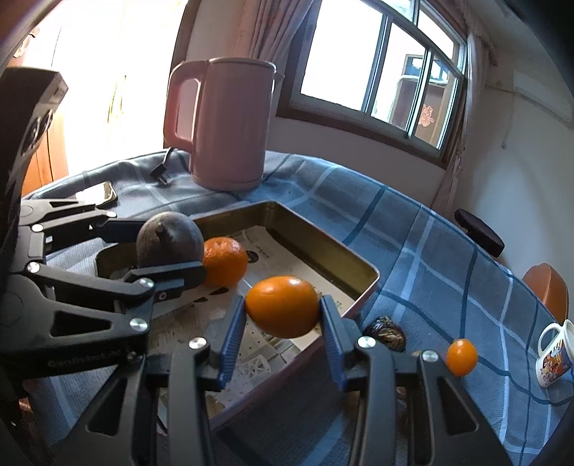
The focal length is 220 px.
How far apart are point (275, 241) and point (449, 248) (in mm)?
281

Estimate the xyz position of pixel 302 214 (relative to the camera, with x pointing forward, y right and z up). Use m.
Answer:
(0.328, 0.033, 0.047)

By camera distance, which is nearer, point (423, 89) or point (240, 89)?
point (240, 89)

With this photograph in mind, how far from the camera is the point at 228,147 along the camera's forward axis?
318 millimetres

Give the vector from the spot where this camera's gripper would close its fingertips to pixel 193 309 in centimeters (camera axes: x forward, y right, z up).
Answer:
(3.6, -7.2, -1.6)

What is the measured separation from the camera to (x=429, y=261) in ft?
0.909

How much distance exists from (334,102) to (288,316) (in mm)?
1353

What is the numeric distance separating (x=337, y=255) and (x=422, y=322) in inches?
4.93

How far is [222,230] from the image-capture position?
0.223 metres

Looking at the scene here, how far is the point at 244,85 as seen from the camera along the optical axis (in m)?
0.264

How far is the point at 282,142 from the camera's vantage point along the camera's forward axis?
108.4 centimetres

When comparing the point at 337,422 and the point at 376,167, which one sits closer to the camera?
the point at 337,422

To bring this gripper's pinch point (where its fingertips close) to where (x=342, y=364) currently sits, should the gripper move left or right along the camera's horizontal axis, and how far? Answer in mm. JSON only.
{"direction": "right", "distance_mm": 21}

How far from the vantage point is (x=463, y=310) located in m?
0.217

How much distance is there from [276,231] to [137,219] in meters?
0.162

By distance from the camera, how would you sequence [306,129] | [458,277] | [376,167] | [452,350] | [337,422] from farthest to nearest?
[376,167], [306,129], [458,277], [452,350], [337,422]

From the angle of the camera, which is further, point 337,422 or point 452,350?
point 452,350

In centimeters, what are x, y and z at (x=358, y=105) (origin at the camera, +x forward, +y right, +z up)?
(117.2, 51.8, 92.7)

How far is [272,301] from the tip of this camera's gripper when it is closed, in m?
0.027

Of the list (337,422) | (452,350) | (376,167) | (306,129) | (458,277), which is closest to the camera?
(337,422)

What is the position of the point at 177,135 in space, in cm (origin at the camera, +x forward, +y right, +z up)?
(31.9, -17.9, 19.2)

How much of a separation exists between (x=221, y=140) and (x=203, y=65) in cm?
13.9

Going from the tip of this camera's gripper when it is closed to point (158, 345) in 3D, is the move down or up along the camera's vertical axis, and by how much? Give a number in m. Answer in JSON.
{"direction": "down", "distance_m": 0.037}

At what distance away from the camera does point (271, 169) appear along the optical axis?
1.419 ft

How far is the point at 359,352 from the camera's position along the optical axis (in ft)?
0.230

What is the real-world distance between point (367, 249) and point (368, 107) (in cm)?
133.3

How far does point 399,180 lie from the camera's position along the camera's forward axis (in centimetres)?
156.2
